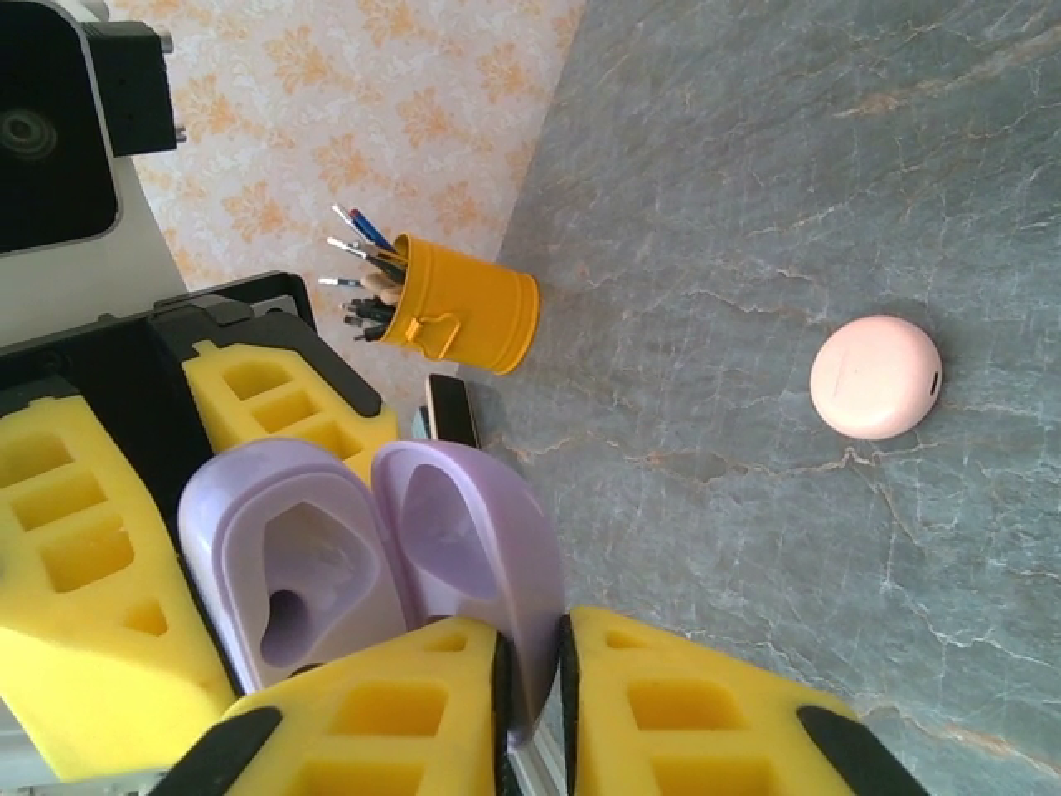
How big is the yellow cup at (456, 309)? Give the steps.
True size ≈ 11.4 cm
Edge pixels: (403, 291), (533, 335)
Size in pixels = sqrt((533 - 403)^2 + (335 - 291)^2) = 137 px
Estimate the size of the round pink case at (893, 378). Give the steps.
True size ≈ 4.7 cm
Edge pixels: (811, 378), (940, 378)
Size in pixels = 940 - 811 = 129 px
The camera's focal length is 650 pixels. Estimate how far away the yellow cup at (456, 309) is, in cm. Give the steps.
Depth = focal length * true size / size in pixels = 650 * 11.4 / 137 = 54.1 cm
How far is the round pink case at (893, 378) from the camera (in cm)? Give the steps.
Depth = focal length * true size / size in pixels = 650 * 4.7 / 129 = 23.7 cm
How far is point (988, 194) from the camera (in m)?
0.24
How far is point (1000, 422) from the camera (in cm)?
22.3
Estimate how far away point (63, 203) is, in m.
0.13
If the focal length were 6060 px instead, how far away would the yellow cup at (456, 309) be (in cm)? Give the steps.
Depth = focal length * true size / size in pixels = 6060 * 11.4 / 137 = 504.3 cm
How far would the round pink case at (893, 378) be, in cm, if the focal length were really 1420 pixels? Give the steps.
Depth = focal length * true size / size in pixels = 1420 * 4.7 / 129 = 51.7 cm
